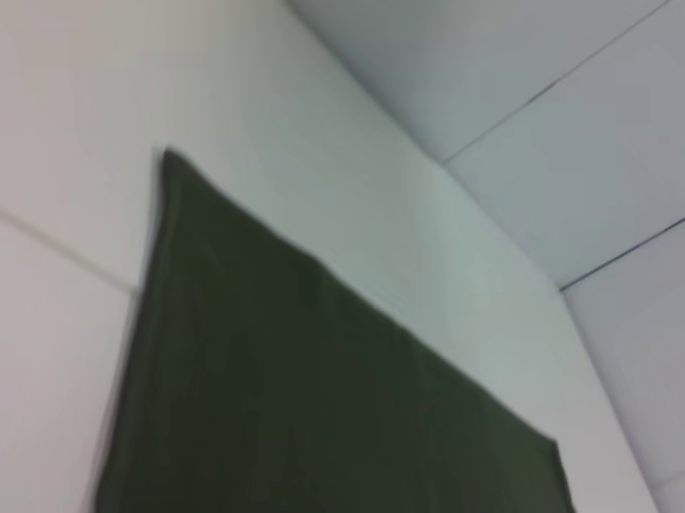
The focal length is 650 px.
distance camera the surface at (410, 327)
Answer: Around 58.3 cm.
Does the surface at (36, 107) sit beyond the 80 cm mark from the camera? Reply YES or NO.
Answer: NO
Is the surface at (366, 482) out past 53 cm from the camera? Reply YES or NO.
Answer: NO
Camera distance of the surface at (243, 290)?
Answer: Its depth is about 40.6 cm.
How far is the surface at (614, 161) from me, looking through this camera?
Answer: It's about 102.5 cm away.
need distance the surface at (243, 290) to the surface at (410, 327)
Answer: Roughly 22.0 cm in a straight line.
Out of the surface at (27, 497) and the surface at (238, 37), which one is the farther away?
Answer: It's the surface at (238, 37).
